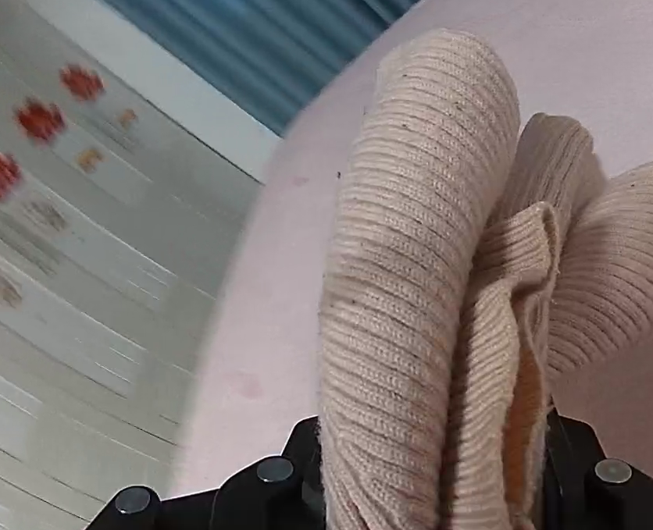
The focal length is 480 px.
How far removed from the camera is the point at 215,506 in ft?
0.25

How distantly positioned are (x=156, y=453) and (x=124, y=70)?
6.290 feet

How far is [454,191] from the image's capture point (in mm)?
81

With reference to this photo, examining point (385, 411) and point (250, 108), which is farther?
point (250, 108)

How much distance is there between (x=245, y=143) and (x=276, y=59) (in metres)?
0.57

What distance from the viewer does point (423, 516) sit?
0.228ft

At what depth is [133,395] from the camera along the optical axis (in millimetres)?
1710

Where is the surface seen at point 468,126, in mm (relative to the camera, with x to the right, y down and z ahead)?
(25, -26, 83)

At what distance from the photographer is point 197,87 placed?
7.784 feet

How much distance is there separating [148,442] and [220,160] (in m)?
1.59

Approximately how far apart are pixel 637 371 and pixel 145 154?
7.990 ft

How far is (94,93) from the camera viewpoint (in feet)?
7.35

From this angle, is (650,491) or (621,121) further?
(621,121)

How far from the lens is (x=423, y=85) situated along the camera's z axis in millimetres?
88

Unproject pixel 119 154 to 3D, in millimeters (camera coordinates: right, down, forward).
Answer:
(-1053, -528, 2208)

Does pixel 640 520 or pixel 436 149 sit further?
pixel 436 149

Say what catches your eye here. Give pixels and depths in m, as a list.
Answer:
- knit garment (435, 311): 0.077 m

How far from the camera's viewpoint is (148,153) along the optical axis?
7.631 ft
